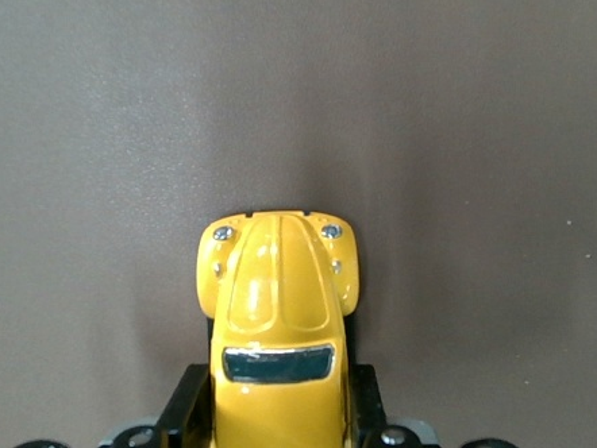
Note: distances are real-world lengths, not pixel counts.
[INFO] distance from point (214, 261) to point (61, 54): 8.0cm
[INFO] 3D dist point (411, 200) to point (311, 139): 3.8cm
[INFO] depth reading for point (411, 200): 16.8cm
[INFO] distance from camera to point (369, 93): 16.3cm
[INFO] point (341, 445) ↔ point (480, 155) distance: 9.7cm
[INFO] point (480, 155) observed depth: 16.6cm
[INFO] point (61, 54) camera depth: 16.0cm
